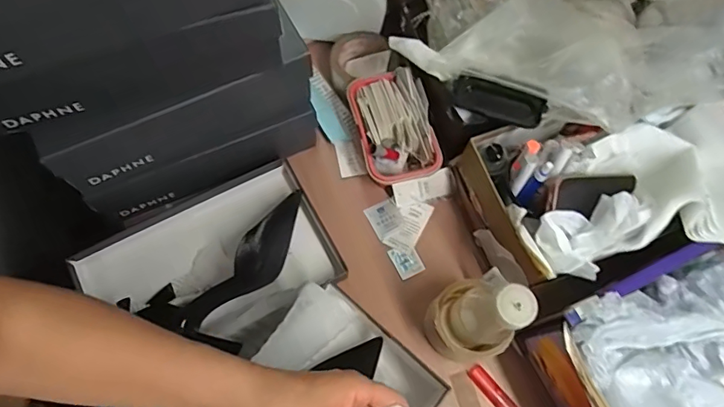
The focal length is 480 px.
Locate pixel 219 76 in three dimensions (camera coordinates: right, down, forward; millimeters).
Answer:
(-150, -133, 500)

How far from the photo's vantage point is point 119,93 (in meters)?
0.469

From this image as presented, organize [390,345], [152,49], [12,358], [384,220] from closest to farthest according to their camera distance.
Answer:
[12,358] → [152,49] → [390,345] → [384,220]

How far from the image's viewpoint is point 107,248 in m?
0.606

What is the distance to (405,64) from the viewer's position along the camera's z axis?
655 mm

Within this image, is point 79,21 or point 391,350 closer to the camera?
point 79,21

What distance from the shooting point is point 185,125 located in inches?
21.18

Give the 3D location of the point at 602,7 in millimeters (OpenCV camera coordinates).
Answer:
(304, -249, 613)

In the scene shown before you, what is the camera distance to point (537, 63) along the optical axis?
0.581 m

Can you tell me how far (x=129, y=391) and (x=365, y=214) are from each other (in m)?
0.386

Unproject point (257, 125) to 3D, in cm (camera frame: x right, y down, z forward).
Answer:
(-13.0, -9.7, 59.7)

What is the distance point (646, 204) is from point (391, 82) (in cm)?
34.9

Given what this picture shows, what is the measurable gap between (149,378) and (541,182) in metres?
0.435

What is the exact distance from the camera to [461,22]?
0.641 meters

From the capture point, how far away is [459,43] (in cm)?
60.0

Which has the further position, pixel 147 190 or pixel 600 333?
pixel 147 190

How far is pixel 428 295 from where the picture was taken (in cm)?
62.1

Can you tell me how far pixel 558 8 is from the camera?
0.615 m

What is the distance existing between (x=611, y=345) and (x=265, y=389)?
1.112ft

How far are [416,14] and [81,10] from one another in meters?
0.444

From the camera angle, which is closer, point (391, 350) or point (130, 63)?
point (130, 63)

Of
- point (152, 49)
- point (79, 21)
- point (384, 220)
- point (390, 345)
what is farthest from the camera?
point (384, 220)

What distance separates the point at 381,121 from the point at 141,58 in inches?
13.08
